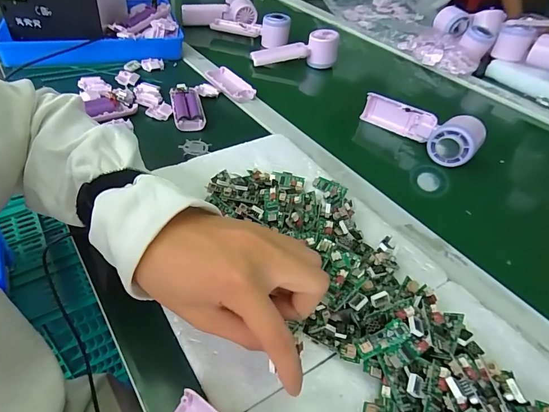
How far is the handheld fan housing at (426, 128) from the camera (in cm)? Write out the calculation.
Edge pixels: (360, 116), (482, 145)
Actual size ~ 18.2 cm
Apparent size = sqrt((482 - 360)**2 + (145 - 116)**2) = 125 px
Focal length ~ 360 px
Distance = focal length * actual size / apparent size = 360 * 18.2 / 125 = 52.4 cm
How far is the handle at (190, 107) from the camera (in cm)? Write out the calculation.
Edge pixels: (183, 83), (191, 131)
Actual size ~ 7.3 cm
Apparent size = sqrt((191 - 183)**2 + (131 - 83)**2) = 49 px
Distance = focal length * actual size / apparent size = 360 * 7.3 / 49 = 53.6 cm
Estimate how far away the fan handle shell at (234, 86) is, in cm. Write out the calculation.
Edge pixels: (212, 70), (251, 100)
Actual size ~ 8.3 cm
Apparent size = sqrt((251 - 212)**2 + (100 - 70)**2) = 49 px
Distance = focal length * actual size / apparent size = 360 * 8.3 / 49 = 61.0 cm
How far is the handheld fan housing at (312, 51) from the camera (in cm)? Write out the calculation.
Edge pixels: (251, 52), (337, 52)
Actual size ~ 16.3 cm
Apparent size = 337 - 251 = 86 px
Distance = focal length * actual size / apparent size = 360 * 16.3 / 86 = 68.2 cm
